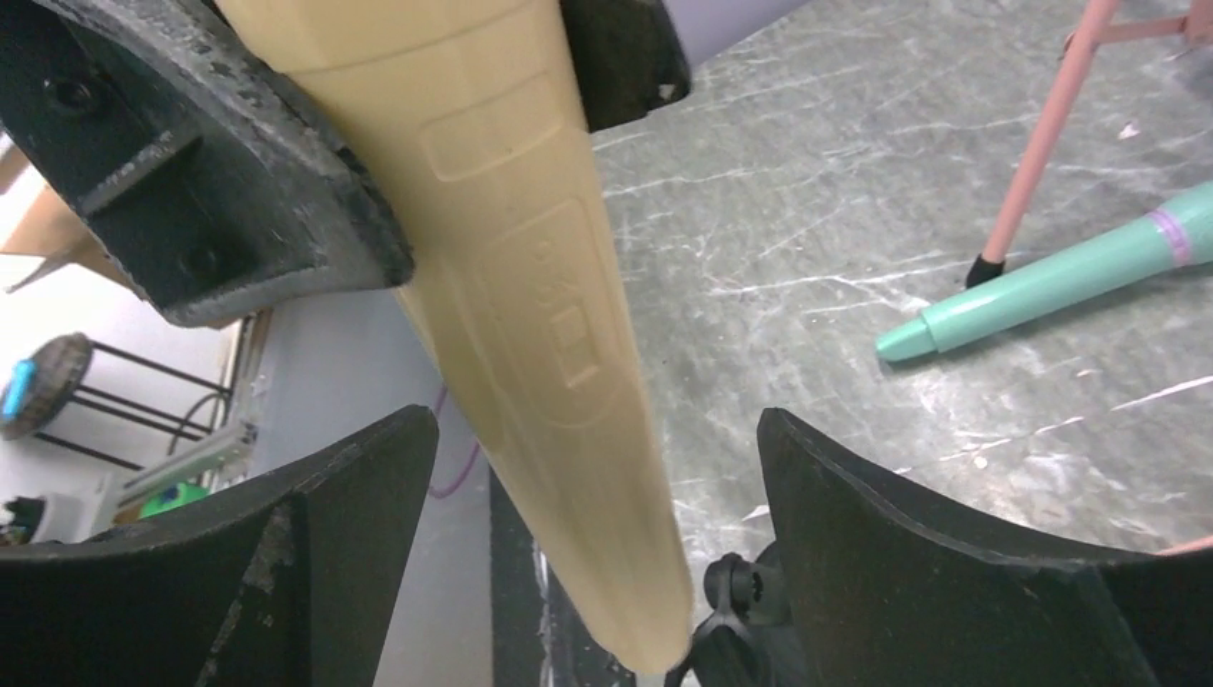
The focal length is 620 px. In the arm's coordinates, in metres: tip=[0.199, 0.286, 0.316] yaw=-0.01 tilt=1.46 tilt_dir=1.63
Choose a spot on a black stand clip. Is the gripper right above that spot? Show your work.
Black stand clip: at (727, 598)
Where the gripper would land: (593, 418)
Gap right in the picture ~ -0.014 m (as if seen from straight overhead; perspective puts the point's pixel right of the landing spot)
Gap up in the picture ~ -0.021 m
Picture right, in the arm's axes = (cos(yaw), sin(yaw)) = (cos(-0.01), sin(-0.01)) = (1.000, -0.010)
Picture up, in the arm's axes = (-sin(yaw), cos(yaw)) = (0.010, 1.000)
Move = gap right * picture right + gap up * picture up = -0.014 * (1.000, -0.010) + (-0.021) * (0.010, 1.000) = (-0.014, -0.021) m
Goal = tip + move = (0.199, 0.286) + (-0.014, -0.021) = (0.185, 0.265) m
Length of the move = sqrt((-0.014)**2 + (-0.021)**2) = 0.025 m
Lined up (within 0.02 m)? 0.025 >= 0.02, so no
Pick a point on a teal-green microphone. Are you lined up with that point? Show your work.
Teal-green microphone: at (1060, 281)
Where the gripper would land: (593, 418)
Gap right in the picture ~ 0.160 m
Gap up in the picture ~ 0.170 m
Picture right, in the arm's axes = (cos(yaw), sin(yaw)) = (cos(-0.01), sin(-0.01)) = (1.000, -0.010)
Picture up, in the arm's axes = (-sin(yaw), cos(yaw)) = (0.010, 1.000)
Move = gap right * picture right + gap up * picture up = 0.160 * (1.000, -0.010) + 0.170 * (0.010, 1.000) = (0.162, 0.168) m
Goal = tip + move = (0.199, 0.286) + (0.162, 0.168) = (0.361, 0.454) m
Length of the move = sqrt(0.162**2 + 0.168**2) = 0.233 m
Lined up (within 0.02 m)? 0.233 >= 0.02, so no
